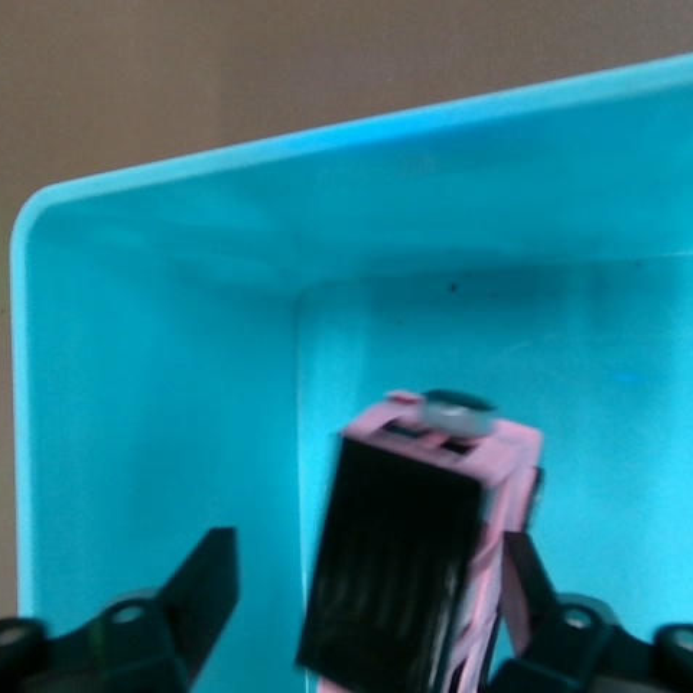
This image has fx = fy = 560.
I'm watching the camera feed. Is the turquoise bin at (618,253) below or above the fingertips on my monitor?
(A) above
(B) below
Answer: A
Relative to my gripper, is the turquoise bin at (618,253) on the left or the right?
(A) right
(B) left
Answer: A
